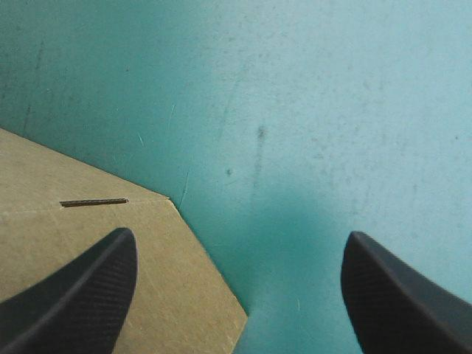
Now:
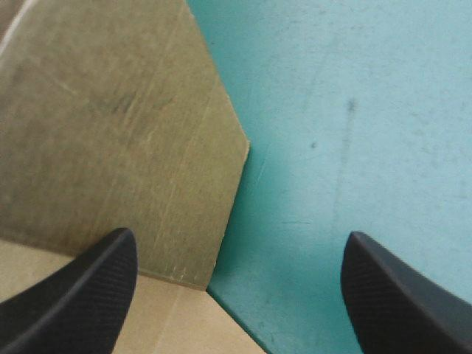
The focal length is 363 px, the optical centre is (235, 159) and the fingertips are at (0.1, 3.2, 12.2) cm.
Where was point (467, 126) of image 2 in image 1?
[359, 149]
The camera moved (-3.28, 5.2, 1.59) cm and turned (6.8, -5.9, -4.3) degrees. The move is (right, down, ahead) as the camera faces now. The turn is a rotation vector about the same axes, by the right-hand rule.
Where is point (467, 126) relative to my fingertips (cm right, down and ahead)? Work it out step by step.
In image 1: (359, 149)
Lens distortion: small
With the camera's turn undone = (359, 149) rotated by (-6.8, 5.9, 4.3) degrees = (402, 204)
Parallax in y = 204 - 126 = 78 px
Pixels from centre = 204 - 159 = 45 px
Depth = (focal length * move down - pixels from centre * move ahead) / parallax = (363 * 5.2 - 45 * 1.59) / 78 = (1887.6 - 71.55) / 78 = 1816.05 / 78 = 23.3 cm
Right of the camera ~ 14.7 cm
Down from the camera ~ -2.1 cm
Offset = (right, down, depth) - fingertips = (14.7, -2.1, 23.3) - (0.1, 3.2, 12.2) = (14.6, -5.3, 11.1) cm
Is that point where the fingertips would close? no
